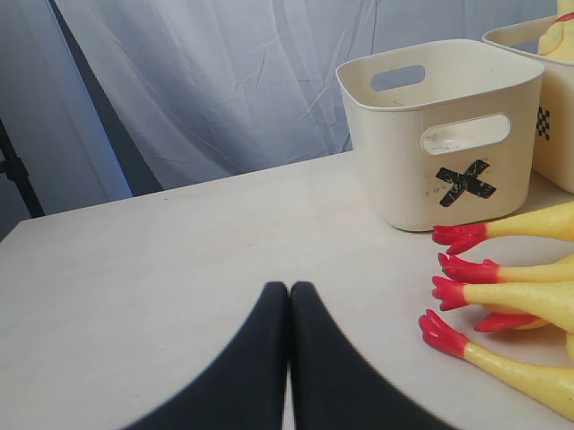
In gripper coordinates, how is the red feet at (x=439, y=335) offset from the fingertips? 10.9 cm right / 13.6 cm down / 16.5 cm forward
